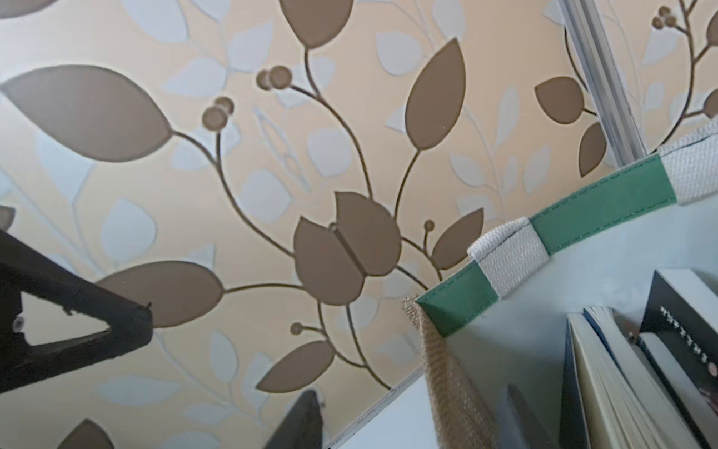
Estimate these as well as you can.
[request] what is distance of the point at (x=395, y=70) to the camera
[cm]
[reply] 50.8 cm
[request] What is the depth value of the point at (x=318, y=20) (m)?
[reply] 0.477 m
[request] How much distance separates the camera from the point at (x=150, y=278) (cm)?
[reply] 51.5 cm
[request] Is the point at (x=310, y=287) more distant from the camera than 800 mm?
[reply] no
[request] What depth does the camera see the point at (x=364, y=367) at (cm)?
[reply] 60.3 cm
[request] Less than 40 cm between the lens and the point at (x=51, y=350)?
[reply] yes
